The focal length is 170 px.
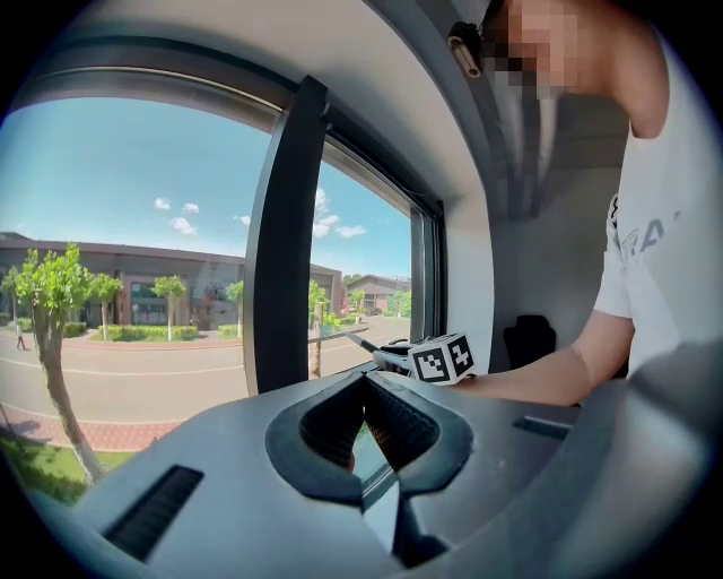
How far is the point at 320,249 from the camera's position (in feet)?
1.61

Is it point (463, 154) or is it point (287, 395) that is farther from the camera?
point (463, 154)

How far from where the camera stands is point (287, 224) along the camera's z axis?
285mm

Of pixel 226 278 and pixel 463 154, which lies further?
pixel 463 154

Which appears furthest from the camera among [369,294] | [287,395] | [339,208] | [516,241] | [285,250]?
[516,241]

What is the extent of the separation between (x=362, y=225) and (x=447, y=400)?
636 millimetres

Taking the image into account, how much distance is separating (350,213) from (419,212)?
51.5 centimetres

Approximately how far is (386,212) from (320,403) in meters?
0.81

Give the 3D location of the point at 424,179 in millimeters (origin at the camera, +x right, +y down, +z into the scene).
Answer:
(314, -572, 782)

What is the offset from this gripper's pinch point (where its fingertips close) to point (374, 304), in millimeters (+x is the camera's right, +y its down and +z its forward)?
(33, 14, 575)

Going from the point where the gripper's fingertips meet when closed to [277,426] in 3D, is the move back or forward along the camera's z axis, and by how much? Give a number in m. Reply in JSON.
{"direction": "back", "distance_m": 0.061}

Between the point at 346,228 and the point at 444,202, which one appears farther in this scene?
the point at 444,202

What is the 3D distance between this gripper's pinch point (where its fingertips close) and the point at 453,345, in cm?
17.9

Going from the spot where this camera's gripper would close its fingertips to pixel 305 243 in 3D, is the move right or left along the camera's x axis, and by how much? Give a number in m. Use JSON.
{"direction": "left", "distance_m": 0.122}

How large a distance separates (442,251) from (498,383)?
33.77 inches

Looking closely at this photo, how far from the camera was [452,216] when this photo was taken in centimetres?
92.8

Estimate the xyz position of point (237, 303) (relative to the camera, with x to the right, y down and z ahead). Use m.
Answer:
(-0.269, 0.033, 0.315)

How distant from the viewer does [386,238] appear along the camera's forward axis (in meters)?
0.75

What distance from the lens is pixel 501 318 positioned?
145.4 centimetres

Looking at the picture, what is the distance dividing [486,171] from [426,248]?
72.8 centimetres

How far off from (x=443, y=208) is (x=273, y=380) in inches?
46.08

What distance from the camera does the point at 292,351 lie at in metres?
0.29

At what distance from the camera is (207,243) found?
10.57 inches

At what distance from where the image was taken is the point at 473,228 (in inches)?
33.27

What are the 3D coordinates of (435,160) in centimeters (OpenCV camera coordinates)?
(31.9, -57.6, 62.9)

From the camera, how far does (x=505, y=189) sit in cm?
100.9

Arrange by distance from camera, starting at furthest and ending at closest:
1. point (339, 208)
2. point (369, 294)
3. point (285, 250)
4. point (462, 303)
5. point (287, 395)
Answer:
point (462, 303) > point (369, 294) > point (339, 208) > point (285, 250) > point (287, 395)
